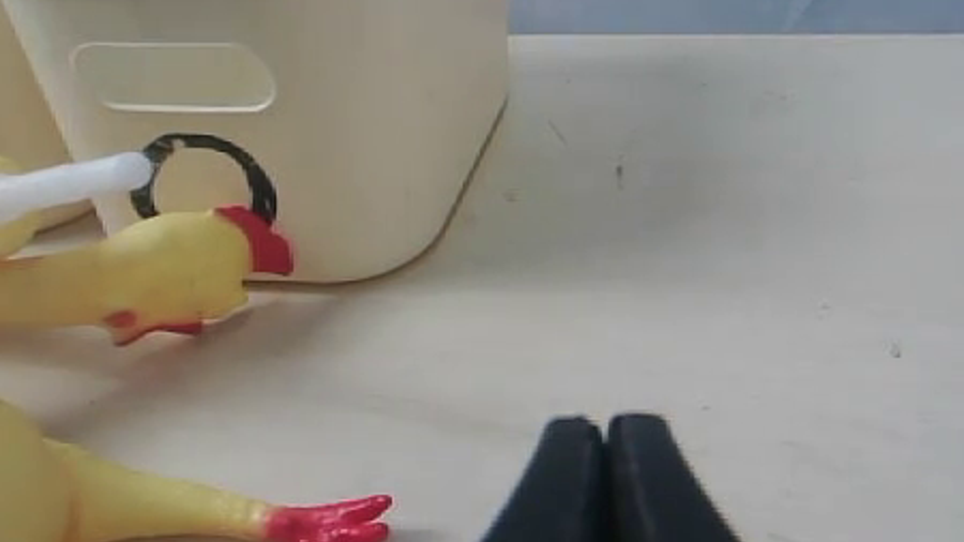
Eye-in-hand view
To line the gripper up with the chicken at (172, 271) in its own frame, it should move 6 in left and 4 in down.
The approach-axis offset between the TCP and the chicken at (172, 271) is 11 in.
